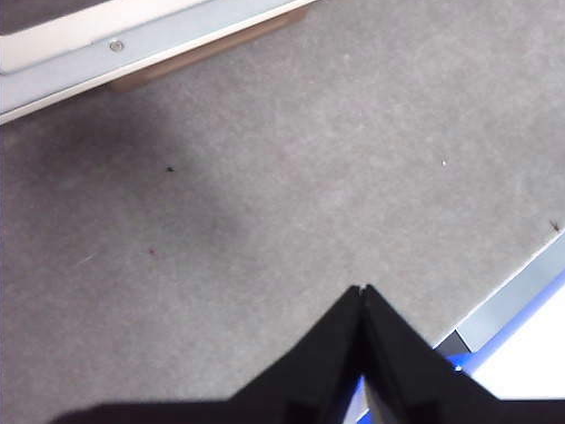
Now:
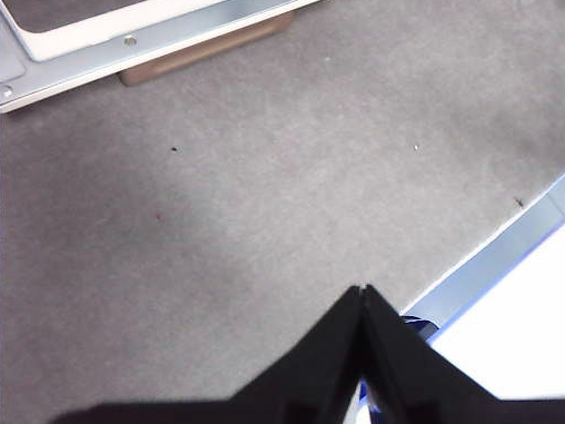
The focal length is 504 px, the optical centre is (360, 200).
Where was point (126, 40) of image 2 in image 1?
[111, 45]
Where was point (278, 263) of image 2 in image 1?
[288, 303]
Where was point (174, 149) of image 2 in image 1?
[169, 170]
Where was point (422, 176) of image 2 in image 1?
[449, 197]
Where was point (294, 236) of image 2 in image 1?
[306, 271]
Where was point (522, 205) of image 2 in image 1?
[557, 228]
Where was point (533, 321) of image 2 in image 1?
[563, 361]
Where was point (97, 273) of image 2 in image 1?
[82, 322]
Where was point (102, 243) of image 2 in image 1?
[88, 285]
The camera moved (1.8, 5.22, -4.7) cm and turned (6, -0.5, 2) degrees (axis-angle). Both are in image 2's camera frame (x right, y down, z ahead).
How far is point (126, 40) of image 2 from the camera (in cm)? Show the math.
In image 1: (111, 45)
Lens distortion: small
With the camera's turn undone = (111, 45) rotated by (-6, 0.5, -2) degrees = (118, 110)
Disparity in y = 110 - 40 = 70 px
Pixels from centre = 110 - 200 = -90 px
Depth = (focal length * move down - pixels from centre * move ahead) / disparity = (504 * 5.22 - (-90) * (-4.7)) / 70 = (2630.88 - 423) / 70 = 2207.88 / 70 = 31.5 cm
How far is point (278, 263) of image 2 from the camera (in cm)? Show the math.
In image 1: (288, 303)
Lens distortion: small
With the camera's turn undone = (288, 303) rotated by (-6, 0.5, -2) degrees = (295, 362)
Disparity in y = 362 - 263 = 99 px
Pixels from centre = 362 - 200 = 162 px
Depth = (focal length * move down - pixels from centre * move ahead) / disparity = (504 * 5.22 - 162 * (-4.7)) / 99 = (2630.88 - (-761.4)) / 99 = 3392.28 / 99 = 34.3 cm
